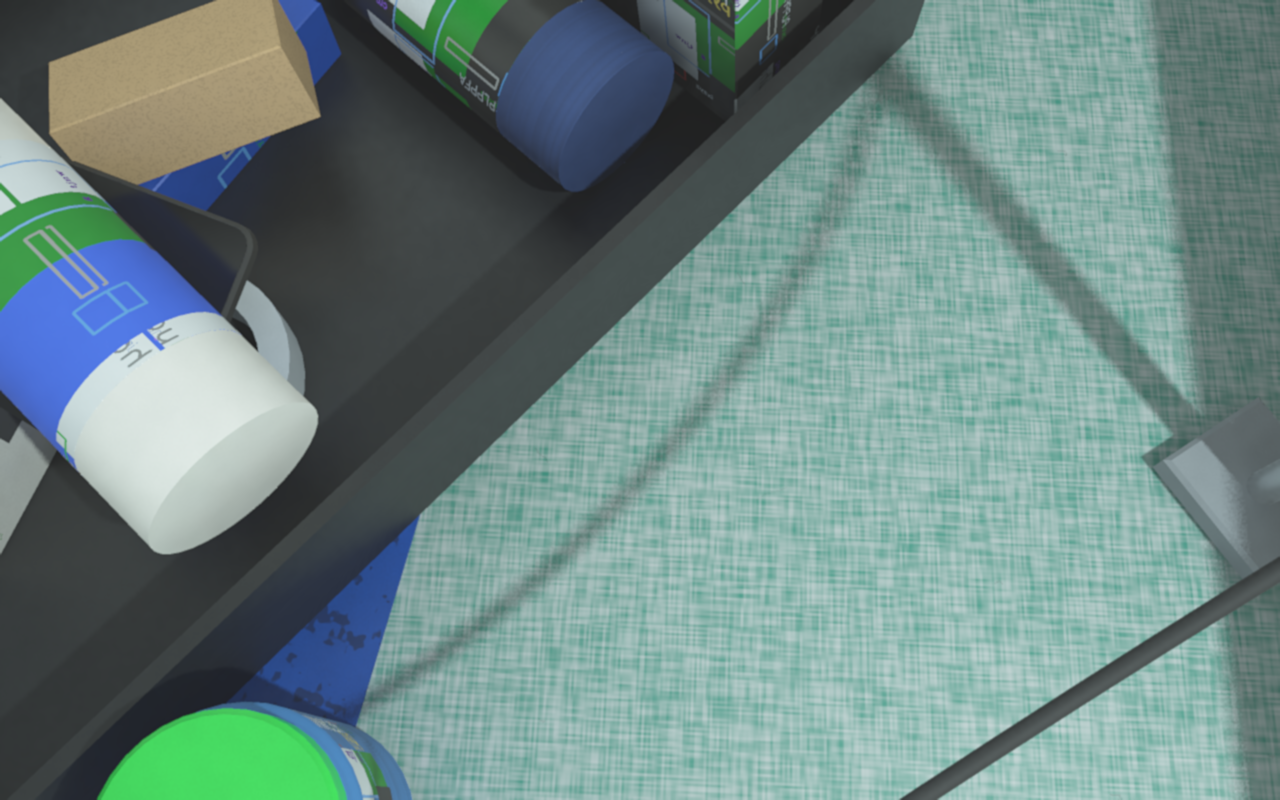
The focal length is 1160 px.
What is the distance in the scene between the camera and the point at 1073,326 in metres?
0.540

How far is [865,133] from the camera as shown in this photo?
57.5 cm

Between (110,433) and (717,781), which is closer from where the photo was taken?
(110,433)

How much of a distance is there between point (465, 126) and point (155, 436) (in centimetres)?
24.5

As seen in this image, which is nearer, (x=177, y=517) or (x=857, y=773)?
(x=177, y=517)

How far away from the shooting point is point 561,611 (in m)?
0.498

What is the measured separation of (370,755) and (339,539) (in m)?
0.083

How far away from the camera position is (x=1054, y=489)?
0.514 meters

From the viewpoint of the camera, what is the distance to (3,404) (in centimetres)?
52.5

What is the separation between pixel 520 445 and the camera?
0.522m

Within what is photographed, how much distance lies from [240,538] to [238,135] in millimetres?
177

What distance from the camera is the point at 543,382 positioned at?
20.32 inches

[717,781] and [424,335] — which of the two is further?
[424,335]

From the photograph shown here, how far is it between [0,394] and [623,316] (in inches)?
11.28

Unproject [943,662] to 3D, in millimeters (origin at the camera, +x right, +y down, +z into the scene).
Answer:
(129, 111, 489)

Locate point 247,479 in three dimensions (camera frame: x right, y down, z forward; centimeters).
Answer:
(-14.8, 3.0, 43.5)

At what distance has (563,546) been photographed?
507 millimetres

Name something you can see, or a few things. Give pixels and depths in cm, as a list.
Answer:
- box (181, 90): 48.3 cm
